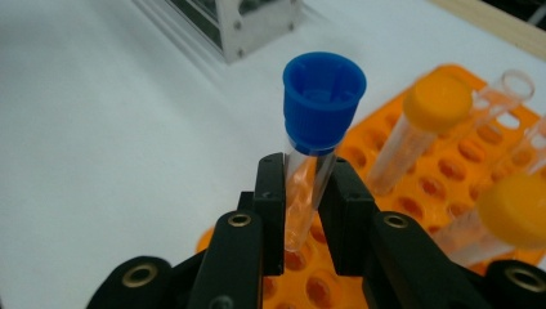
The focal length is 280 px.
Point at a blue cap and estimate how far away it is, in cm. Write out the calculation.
Position in the image: (323, 77)
Opposite edges: (325, 53), (325, 153)
Apparent size = 153 - 53 = 100 px
Physical size ≈ 2.2 cm
Distance = focal length × physical size / apparent size = 280 × 2.2 / 100 = 6.2 cm
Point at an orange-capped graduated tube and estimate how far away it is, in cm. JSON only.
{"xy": [437, 106], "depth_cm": 9.7}
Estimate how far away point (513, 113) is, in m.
0.199
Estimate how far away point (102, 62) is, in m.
0.289
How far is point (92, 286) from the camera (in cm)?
18.3
